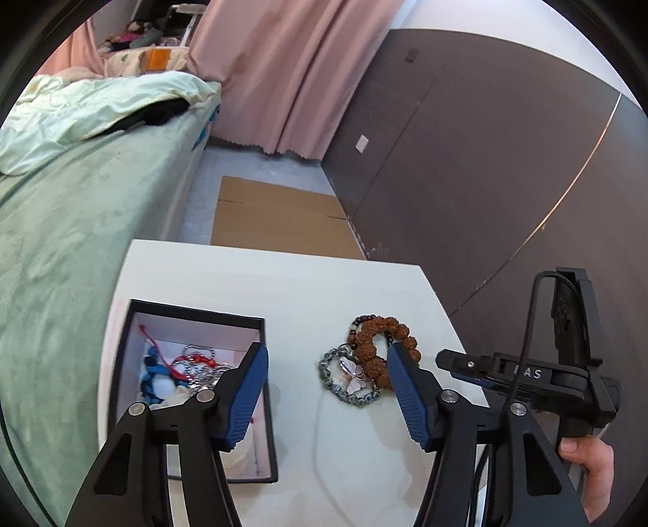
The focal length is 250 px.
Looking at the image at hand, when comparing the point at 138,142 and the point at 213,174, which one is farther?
the point at 213,174

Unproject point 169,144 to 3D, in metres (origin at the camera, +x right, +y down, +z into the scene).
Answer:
(-0.343, -0.301, 0.407)

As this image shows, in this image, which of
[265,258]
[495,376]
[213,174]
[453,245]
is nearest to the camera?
[495,376]

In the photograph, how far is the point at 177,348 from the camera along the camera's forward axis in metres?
0.181

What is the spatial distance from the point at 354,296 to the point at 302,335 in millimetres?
95

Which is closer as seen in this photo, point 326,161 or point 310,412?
point 310,412

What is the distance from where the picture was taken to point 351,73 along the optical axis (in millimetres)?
1104

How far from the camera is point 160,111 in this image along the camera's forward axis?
41.5 centimetres

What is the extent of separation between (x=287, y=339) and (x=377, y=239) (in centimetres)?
91.7

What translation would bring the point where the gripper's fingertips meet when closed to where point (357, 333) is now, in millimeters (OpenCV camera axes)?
(34, 22, 139)

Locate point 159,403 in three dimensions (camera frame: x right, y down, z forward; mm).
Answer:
(-121, 88, 136)

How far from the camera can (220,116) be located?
1.137 meters

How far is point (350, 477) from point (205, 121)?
1110 mm

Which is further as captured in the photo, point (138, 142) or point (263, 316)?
point (138, 142)

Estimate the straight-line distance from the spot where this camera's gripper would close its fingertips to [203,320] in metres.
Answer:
0.094

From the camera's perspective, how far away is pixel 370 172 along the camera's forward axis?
1141mm

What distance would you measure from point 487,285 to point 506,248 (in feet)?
0.399

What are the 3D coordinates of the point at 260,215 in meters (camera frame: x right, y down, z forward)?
(-0.291, -0.297, 1.058)

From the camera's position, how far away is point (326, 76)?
3.598 feet

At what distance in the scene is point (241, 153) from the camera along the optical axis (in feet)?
4.593

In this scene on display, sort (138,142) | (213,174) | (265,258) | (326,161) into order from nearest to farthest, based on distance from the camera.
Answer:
(265,258), (138,142), (213,174), (326,161)

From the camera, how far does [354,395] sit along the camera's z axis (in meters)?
0.217

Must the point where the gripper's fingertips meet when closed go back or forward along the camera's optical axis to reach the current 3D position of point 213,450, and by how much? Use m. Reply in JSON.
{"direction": "back", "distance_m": 0.078}

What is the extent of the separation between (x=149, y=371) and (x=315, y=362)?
0.153 metres

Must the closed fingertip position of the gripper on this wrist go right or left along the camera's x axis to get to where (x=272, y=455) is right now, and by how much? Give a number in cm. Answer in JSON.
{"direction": "left", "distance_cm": 3.1}

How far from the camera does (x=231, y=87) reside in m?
1.035

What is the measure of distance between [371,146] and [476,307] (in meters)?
0.941
